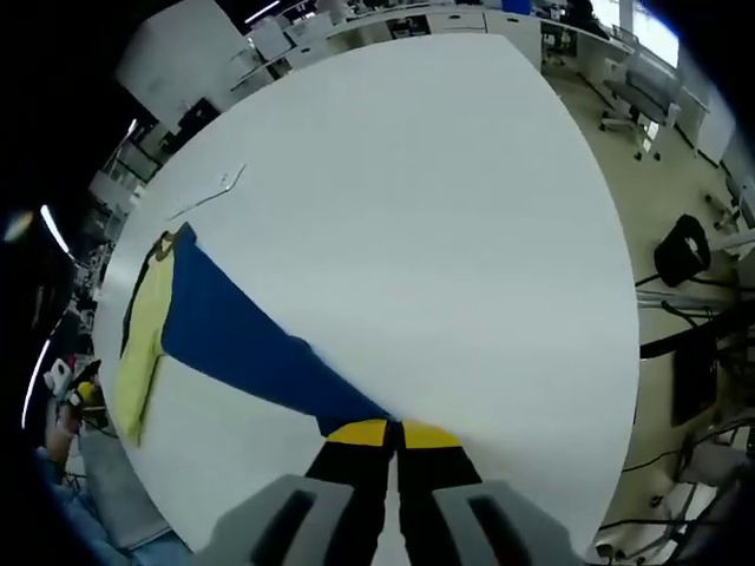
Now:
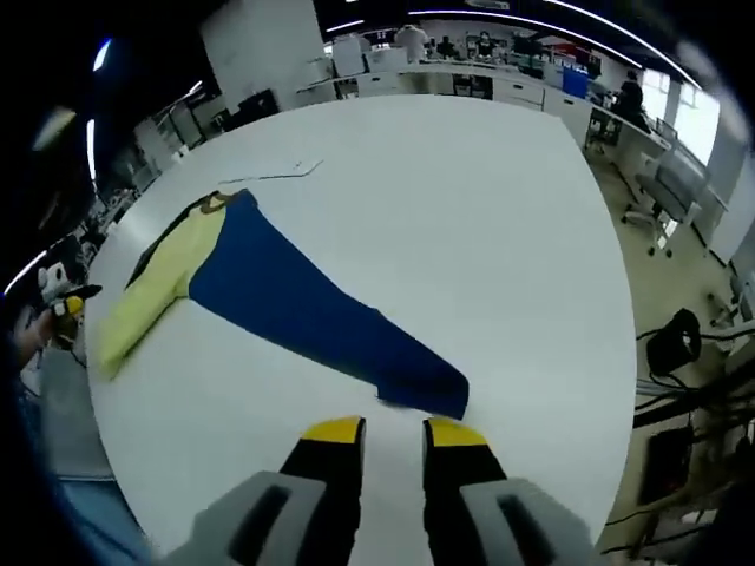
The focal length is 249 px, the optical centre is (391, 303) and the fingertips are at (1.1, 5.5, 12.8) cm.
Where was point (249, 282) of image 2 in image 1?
[204, 330]
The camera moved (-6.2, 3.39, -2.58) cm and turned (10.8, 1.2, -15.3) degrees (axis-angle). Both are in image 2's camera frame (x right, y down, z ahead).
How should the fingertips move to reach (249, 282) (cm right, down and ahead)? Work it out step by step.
In image 1: (204, 330)
Lens distortion: too large to triangulate
Depth ≈ 22.7 cm
Right of the camera ≈ -14.7 cm
Down from the camera ≈ -2.2 cm
Offset = (right, down, depth) - fingertips = (-14.7, -2.2, 22.7) - (1.1, 5.5, 12.8) = (-15.8, -7.7, 9.9) cm
If I closed now, would that point be between the fingertips? no
